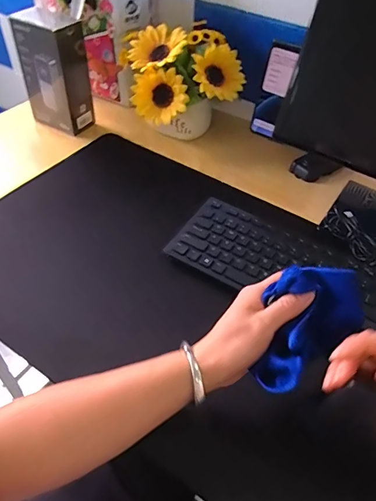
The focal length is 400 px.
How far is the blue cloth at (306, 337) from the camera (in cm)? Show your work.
Edges: (249, 371), (357, 277)
Physical size ≈ 12.7 cm
Size in the image = √((357 - 249)² + (371 - 277)²) = 143 px
Depth = focal length × physical size / size in the image = 400 × 12.7 / 143 = 35.5 cm
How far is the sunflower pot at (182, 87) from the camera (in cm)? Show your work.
Edges: (119, 64), (241, 64)
Physical size ≈ 21.0 cm
Size in the image = 241 - 119 = 122 px
Depth = focal length × physical size / size in the image = 400 × 21.0 / 122 = 68.9 cm
